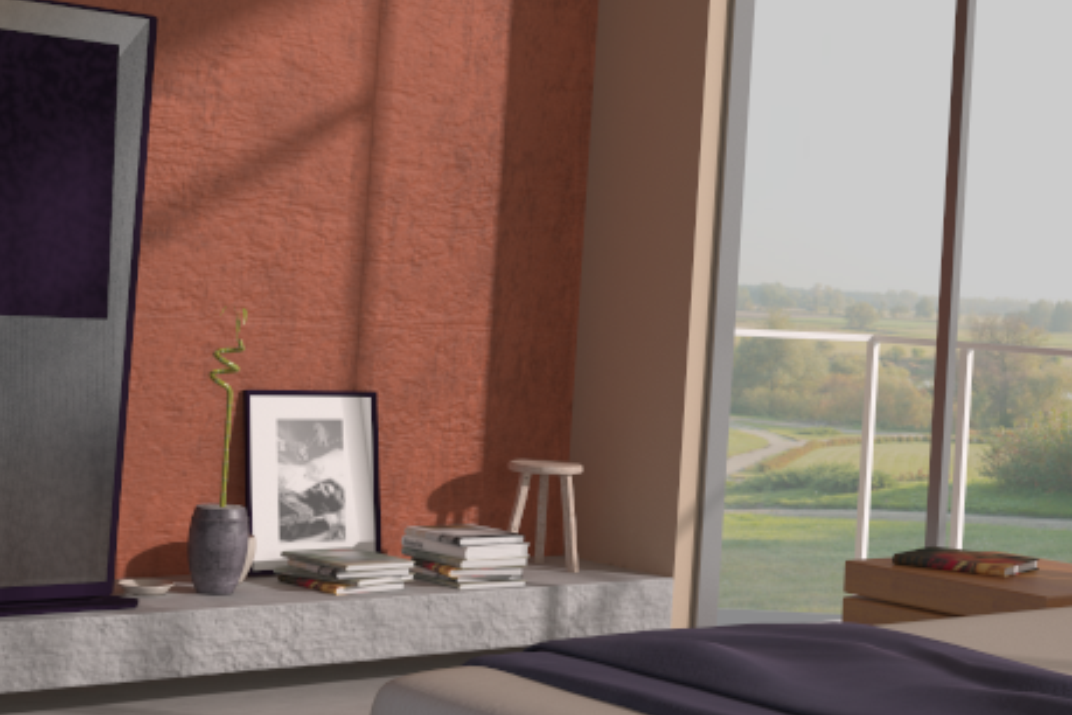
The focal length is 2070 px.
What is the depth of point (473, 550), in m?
6.343
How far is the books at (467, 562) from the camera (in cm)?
636.1
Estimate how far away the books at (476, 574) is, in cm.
636.3
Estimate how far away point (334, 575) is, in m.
6.095
